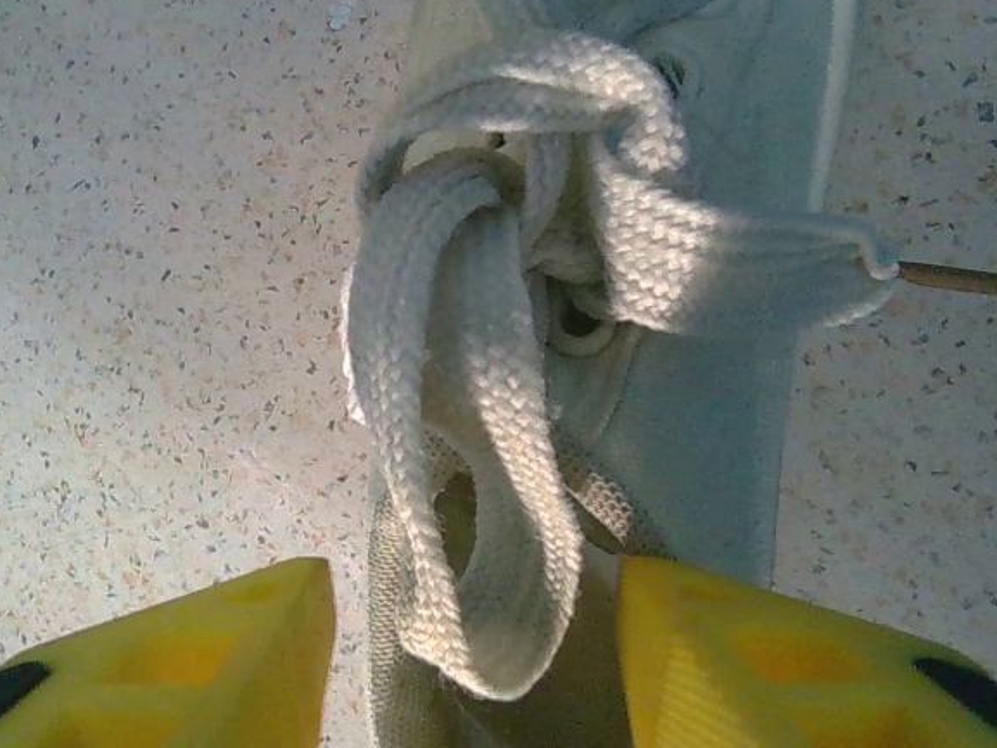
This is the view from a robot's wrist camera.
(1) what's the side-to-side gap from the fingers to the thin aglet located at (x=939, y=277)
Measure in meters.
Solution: Should be 0.106 m to the right.
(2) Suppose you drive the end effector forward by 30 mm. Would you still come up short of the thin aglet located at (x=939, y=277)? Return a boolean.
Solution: true
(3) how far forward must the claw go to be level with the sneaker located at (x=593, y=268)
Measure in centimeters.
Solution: It's 1.7 cm.
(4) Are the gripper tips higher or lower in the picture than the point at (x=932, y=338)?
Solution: The gripper tips are lower in the picture.
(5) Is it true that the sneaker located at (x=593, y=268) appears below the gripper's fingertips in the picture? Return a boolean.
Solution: False.
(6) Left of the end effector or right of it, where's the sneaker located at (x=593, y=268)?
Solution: Looks like right.
